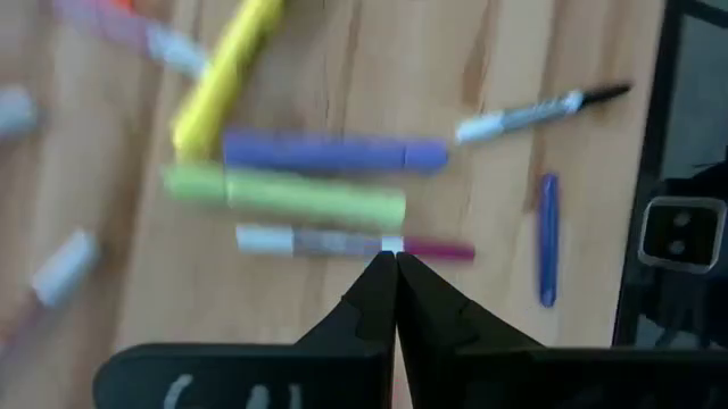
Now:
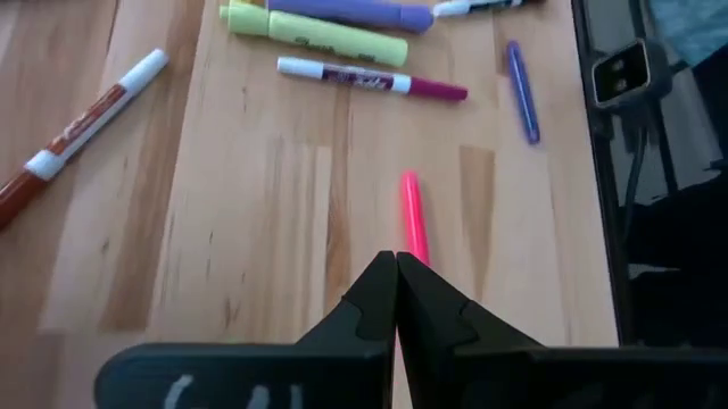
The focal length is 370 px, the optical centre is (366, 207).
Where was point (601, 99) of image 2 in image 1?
[647, 251]
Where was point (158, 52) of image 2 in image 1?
[85, 242]
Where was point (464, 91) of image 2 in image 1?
[470, 251]
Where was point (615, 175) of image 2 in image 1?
[637, 333]
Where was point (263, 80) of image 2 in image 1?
[219, 254]
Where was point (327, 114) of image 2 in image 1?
[295, 291]
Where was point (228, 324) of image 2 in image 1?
out of view
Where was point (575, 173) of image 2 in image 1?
[588, 332]
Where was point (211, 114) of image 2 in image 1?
[153, 305]
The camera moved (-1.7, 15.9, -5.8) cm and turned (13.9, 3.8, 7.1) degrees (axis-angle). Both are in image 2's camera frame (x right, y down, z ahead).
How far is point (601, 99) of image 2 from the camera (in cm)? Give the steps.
In image 1: (647, 251)
Lens distortion: small
Without the rotation = (647, 251) rotated by (-13.9, -3.8, -7.1) degrees = (631, 307)
Disparity in y = 307 - 99 = 208 px
Pixels from centre = 307 - 207 = 100 px
Depth = (focal length × move down - pixels from centre × move ahead) / disparity = (370 × 15.9 - 100 × (-5.8)) / 208 = (5883 - (-580)) / 208 = 6463 / 208 = 31.1 cm
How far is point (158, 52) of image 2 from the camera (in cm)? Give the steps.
In image 1: (85, 242)
Lens distortion: small
Without the rotation = (85, 242) rotated by (-13.9, -3.8, -7.1) degrees = (36, 383)
Disparity in y = 383 - 52 = 331 px
Pixels from centre = 383 - 207 = 176 px
Depth = (focal length × move down - pixels from centre × move ahead) / disparity = (370 × 15.9 - 176 × (-5.8)) / 331 = (5883 - (-1020.8)) / 331 = 6903.8 / 331 = 20.9 cm
